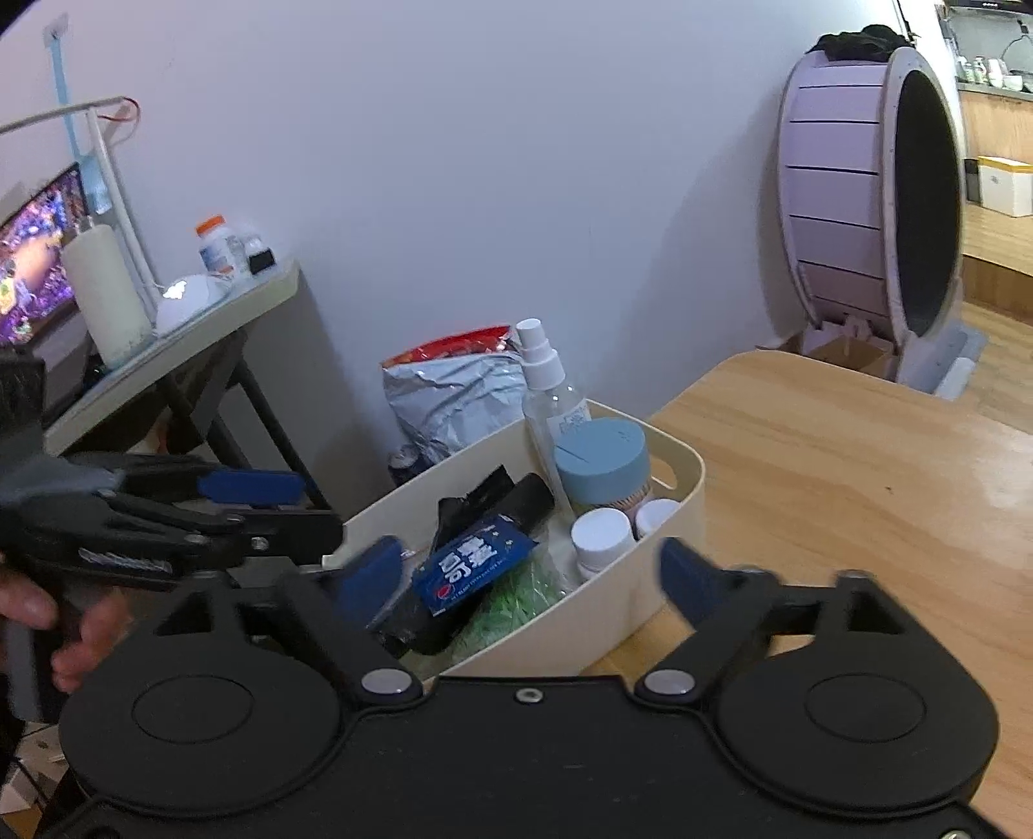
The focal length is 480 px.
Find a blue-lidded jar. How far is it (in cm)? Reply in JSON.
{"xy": [604, 455], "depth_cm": 23.9}
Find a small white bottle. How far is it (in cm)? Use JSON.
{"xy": [554, 406], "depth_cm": 27.1}
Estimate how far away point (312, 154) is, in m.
0.589
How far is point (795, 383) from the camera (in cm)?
37.0
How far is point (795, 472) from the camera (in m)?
0.291
